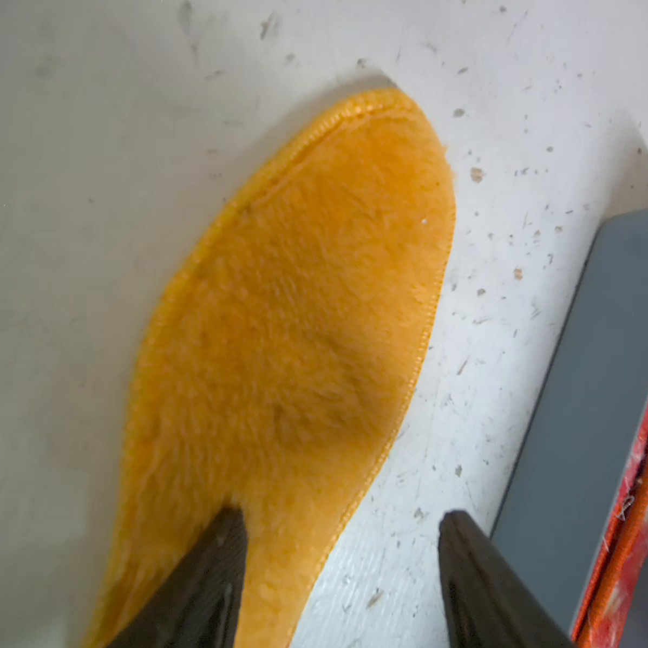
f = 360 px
**Does the end effector need a leftward or rightward shift to align with the yellow insole?**
left

**distance camera the yellow insole
Report lengths in cm. Leave out the unit.**
9.4

**Robot, how far up or down in your own frame do you need to shift to line up with the yellow insole, in cm? Leave out the unit. Use signs: + is up.**
+3.9

